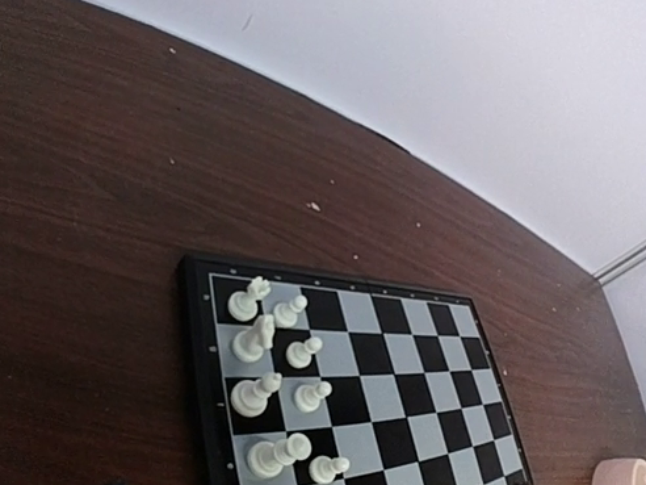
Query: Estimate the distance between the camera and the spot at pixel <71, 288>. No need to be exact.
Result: 214 millimeters
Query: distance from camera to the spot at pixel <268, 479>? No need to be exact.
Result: 200 millimeters
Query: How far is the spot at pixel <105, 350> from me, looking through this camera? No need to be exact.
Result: 207 millimeters
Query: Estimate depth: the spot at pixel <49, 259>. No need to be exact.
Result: 214 millimeters
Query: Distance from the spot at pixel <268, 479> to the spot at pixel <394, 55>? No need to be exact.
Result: 456 millimeters
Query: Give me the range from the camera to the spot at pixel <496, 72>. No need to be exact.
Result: 503 millimeters
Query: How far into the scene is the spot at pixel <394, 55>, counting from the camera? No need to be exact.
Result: 485 millimeters
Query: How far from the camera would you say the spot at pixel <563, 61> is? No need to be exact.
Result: 487 millimeters
